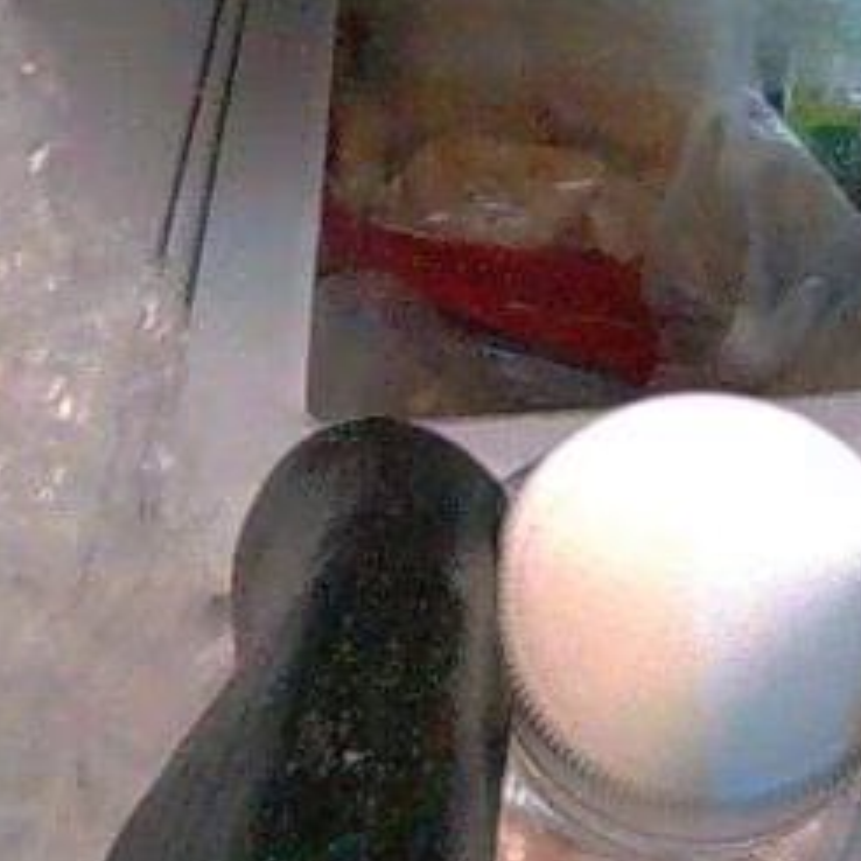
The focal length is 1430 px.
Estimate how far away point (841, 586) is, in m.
0.09
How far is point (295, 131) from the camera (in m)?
0.36
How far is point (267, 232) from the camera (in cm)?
34.3
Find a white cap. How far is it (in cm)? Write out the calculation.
Location: (708, 565)
Endpoints: (707, 397), (707, 838)
Span in the image = 838 - 397 = 441 px
Physical span: about 2.8 cm
Depth = focal length * physical span / span in the image = 1430 * 2.8 / 441 = 9.1 cm
